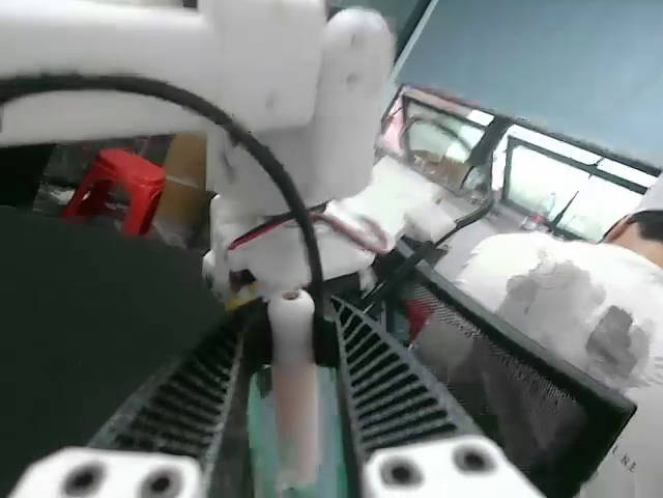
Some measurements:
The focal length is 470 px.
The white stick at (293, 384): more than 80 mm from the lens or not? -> yes
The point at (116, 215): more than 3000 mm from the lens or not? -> no
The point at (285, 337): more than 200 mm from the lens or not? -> no
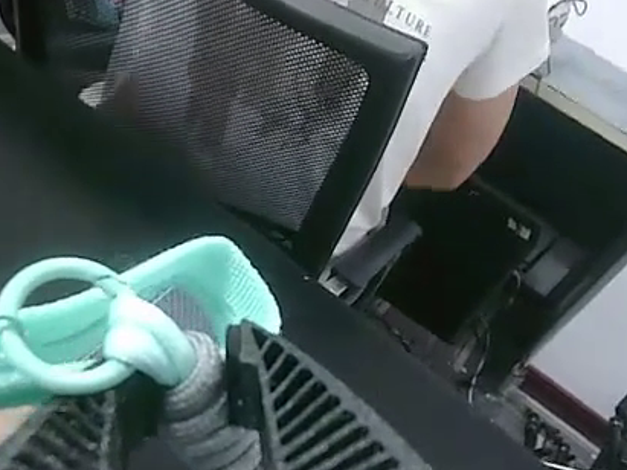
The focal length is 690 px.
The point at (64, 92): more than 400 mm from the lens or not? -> yes
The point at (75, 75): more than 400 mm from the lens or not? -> yes
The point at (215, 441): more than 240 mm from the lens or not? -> no
